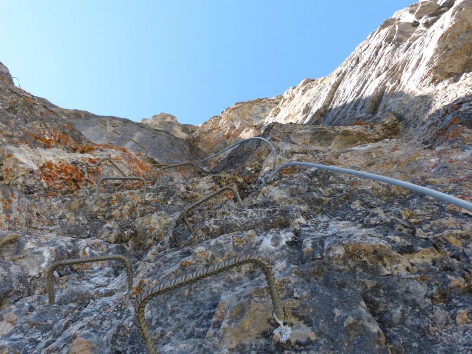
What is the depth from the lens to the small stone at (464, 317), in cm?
188.8
